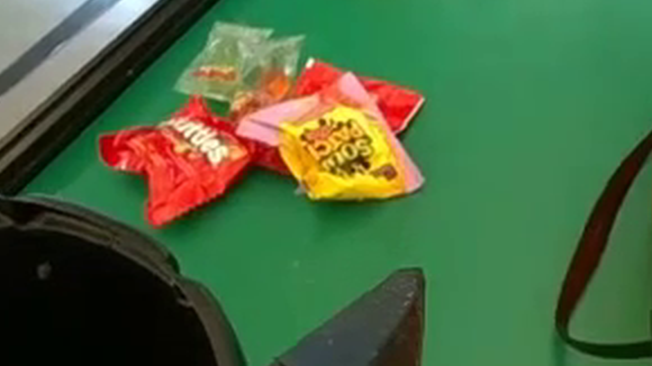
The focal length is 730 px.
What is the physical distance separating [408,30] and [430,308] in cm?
21.4

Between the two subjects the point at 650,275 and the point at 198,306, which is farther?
the point at 650,275

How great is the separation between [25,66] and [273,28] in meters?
1.73

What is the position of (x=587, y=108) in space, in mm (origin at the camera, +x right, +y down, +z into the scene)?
(149, -43, 398)

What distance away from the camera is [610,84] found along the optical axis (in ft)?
1.34

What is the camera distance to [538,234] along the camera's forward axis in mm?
344

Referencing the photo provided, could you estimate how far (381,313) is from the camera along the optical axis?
8.8 centimetres

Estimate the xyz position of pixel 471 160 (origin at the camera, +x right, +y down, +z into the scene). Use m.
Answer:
(0.079, -0.012, 0.386)

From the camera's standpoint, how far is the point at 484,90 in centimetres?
42.1

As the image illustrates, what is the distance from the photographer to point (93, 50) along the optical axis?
205.5 centimetres

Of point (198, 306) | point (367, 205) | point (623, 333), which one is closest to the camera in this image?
point (198, 306)

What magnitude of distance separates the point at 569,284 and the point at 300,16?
0.27 metres

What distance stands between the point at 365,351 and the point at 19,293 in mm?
182

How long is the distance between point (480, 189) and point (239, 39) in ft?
0.63

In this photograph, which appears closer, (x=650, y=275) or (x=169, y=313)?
(x=169, y=313)

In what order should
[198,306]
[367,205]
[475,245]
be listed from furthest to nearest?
1. [367,205]
2. [475,245]
3. [198,306]

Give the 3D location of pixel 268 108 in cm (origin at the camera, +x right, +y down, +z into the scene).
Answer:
(-2.8, -3.9, 39.0)

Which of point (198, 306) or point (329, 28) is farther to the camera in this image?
point (329, 28)

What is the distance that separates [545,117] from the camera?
39.9 cm

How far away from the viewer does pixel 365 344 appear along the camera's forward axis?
7.9 centimetres

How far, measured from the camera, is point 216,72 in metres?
0.45

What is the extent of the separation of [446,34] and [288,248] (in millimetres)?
188

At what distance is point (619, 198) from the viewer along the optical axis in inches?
13.76
